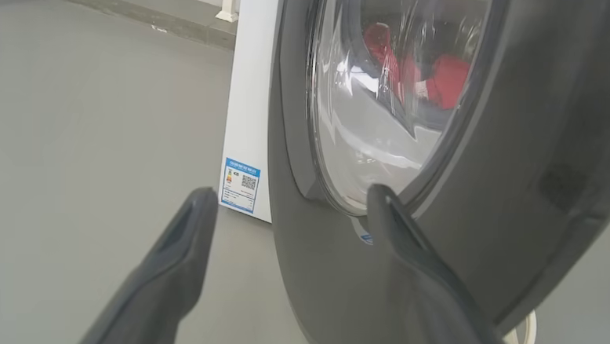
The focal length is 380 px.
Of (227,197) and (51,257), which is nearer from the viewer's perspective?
(51,257)

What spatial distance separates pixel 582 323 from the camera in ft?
2.43

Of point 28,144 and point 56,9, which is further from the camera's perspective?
point 56,9

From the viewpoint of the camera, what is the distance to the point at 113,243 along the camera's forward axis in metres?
0.64

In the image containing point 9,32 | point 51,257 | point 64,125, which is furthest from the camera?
point 9,32

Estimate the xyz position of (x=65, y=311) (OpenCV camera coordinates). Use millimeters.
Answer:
(-345, 202, 534)

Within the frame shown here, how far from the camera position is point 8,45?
1.11 metres

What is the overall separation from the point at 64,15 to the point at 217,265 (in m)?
1.26

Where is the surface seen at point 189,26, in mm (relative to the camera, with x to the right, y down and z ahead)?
(-412, -517, 1325)

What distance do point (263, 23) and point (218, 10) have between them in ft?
3.34

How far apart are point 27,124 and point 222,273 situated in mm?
601

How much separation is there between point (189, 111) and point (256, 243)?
47.9 centimetres

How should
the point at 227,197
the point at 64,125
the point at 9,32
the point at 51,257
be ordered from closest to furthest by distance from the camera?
the point at 51,257 → the point at 227,197 → the point at 64,125 → the point at 9,32

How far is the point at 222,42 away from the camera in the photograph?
1334 mm

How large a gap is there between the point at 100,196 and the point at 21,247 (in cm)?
15.8

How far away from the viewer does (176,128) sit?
3.102 feet

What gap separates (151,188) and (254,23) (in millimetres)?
417

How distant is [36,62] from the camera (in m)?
1.05

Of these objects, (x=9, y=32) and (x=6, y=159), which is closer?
(x=6, y=159)

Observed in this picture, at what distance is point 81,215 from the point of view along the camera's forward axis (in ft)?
2.21

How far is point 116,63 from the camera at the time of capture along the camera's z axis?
1137 millimetres

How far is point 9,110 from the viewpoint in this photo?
860 millimetres

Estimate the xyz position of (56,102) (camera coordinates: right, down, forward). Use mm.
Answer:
(-626, -175, 924)
